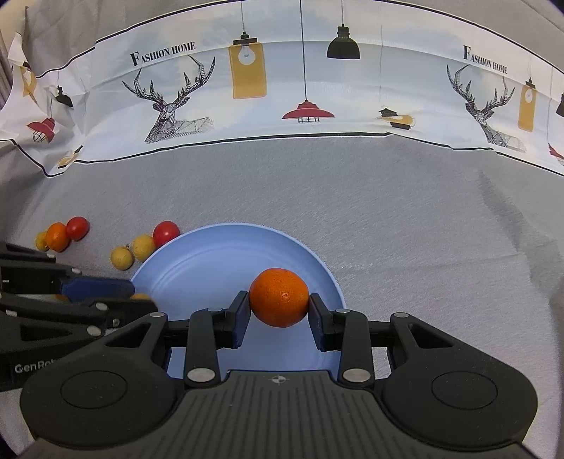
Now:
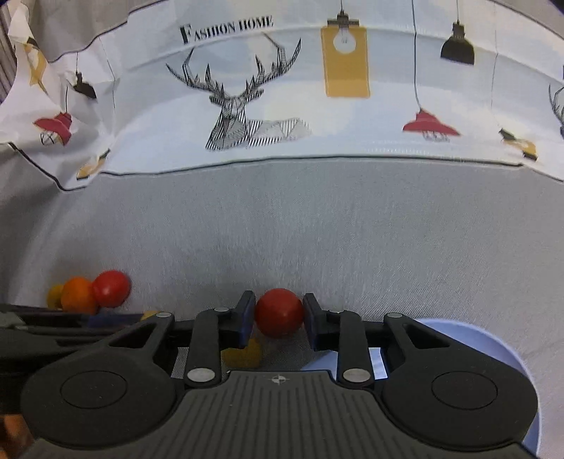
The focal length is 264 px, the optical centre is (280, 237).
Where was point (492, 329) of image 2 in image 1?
[314, 244]
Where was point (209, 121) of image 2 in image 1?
[151, 122]
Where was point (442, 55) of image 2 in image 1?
[329, 55]
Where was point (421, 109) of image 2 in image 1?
[306, 100]
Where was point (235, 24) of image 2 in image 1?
[169, 49]
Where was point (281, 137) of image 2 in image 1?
[193, 131]
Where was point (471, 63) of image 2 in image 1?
[357, 57]
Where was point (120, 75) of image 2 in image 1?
[90, 90]
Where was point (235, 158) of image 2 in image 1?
[161, 147]
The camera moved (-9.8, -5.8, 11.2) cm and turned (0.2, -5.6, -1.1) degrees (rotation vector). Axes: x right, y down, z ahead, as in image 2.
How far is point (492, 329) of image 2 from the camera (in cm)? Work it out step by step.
Same point in image 1: (314, 244)
Lens distortion: too large to triangulate
Depth ≈ 13.7 cm
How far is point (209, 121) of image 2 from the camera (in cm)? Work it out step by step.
Same point in image 1: (151, 122)
Lens distortion: too large to triangulate
Depth ≈ 31.9 cm
